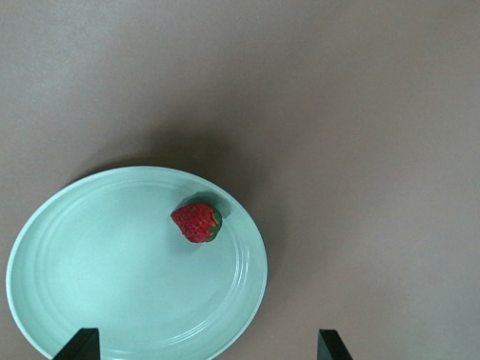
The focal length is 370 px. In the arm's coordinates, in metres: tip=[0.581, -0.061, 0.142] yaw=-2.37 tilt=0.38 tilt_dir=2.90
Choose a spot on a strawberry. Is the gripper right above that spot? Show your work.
Strawberry: at (197, 222)
Where the gripper would land: (184, 215)
Gap right in the picture: about 0.009 m
Gap up in the picture: about -0.003 m
Picture right, in the arm's axes = (cos(yaw), sin(yaw)) = (cos(-2.37), sin(-2.37)) = (-0.717, -0.697)
Picture up, in the arm's axes = (-sin(yaw), cos(yaw)) = (0.697, -0.717)
Move = gap right * picture right + gap up * picture up = 0.009 * (-0.717, -0.697) + (-0.003) * (0.697, -0.717) = (-0.009, -0.004) m
Goal = tip + move = (0.581, -0.061) + (-0.009, -0.004) = (0.572, -0.065) m
Distance to move = sqrt((-0.009)^2 + (-0.004)^2) = 0.010 m
Lined up (within 0.02 m)? 0.010 < 0.02, so yes
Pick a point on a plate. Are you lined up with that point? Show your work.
Plate: at (107, 288)
Where the gripper would land: (184, 215)
Gap right in the picture: about -0.068 m
Gap up in the picture: about -0.066 m
Picture right, in the arm's axes = (cos(yaw), sin(yaw)) = (cos(-2.37), sin(-2.37)) = (-0.717, -0.697)
Picture up, in the arm's axes = (-sin(yaw), cos(yaw)) = (0.697, -0.717)
Move = gap right * picture right + gap up * picture up = -0.068 * (-0.717, -0.697) + (-0.066) * (0.697, -0.717) = (0.003, 0.095) m
Goal = tip + move = (0.581, -0.061) + (0.003, 0.095) = (0.584, 0.034) m
Distance to move = sqrt(0.003^2 + 0.095^2) = 0.095 m
Lined up (within 0.02 m)? 0.095 >= 0.02, so no
